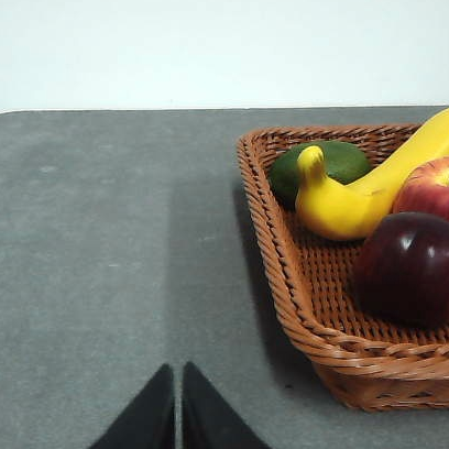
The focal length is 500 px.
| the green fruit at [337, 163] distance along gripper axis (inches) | 11.5 |
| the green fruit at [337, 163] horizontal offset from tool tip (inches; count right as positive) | 4.9 |
